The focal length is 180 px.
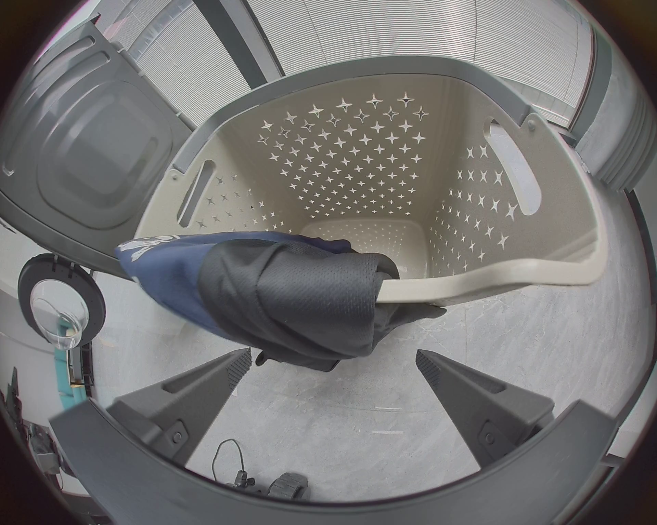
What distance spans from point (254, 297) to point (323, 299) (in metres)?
0.041

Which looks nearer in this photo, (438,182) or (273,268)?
(273,268)

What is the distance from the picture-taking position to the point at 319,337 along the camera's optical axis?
10.2 cm

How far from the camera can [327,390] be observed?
1.128ft

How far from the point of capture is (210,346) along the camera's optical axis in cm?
46.4

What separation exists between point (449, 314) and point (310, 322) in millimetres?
365

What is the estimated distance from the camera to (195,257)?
103 millimetres

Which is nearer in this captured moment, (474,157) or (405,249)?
(474,157)

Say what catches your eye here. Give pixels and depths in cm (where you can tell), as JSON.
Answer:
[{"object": "black garment", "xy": [294, 300], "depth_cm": 9.1}, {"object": "cable", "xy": [241, 454]}, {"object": "blue garment", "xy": [165, 273], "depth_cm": 9.6}]

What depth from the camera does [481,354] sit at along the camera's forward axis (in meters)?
0.277

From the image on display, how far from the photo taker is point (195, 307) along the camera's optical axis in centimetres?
10.7

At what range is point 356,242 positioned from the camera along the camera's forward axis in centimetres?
43.9

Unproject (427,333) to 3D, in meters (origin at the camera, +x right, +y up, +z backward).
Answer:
(0.206, -0.149, -0.330)

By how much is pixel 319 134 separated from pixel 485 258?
278mm

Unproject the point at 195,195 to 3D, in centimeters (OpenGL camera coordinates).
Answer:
(-18.7, 9.3, -20.4)

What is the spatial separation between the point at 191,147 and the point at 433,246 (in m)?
0.454

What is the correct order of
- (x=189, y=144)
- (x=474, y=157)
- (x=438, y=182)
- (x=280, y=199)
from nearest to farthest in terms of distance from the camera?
(x=474, y=157), (x=189, y=144), (x=438, y=182), (x=280, y=199)

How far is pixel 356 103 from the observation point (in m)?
0.183
